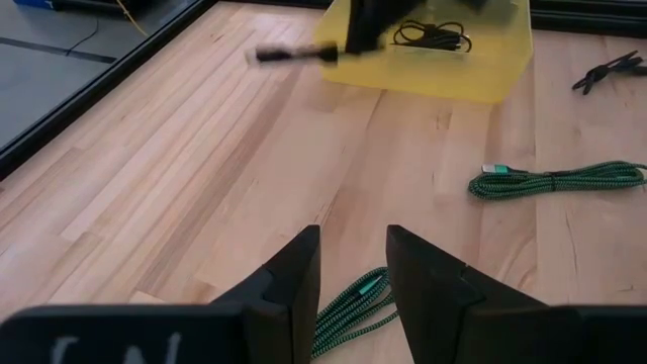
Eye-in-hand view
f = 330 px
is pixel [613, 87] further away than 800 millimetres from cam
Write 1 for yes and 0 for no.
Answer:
0
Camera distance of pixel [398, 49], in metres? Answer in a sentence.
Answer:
Relative to the camera, pixel [398, 49] sits at a depth of 0.385 metres.
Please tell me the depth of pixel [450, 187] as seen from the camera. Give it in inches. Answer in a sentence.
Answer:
Looking through the camera, pixel [450, 187] is about 13.1 inches away.
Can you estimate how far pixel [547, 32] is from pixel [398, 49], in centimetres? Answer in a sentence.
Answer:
Pixel [547, 32] lies at a distance from pixel [398, 49] of about 29.7 centimetres.
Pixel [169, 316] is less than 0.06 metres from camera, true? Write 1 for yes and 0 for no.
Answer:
1
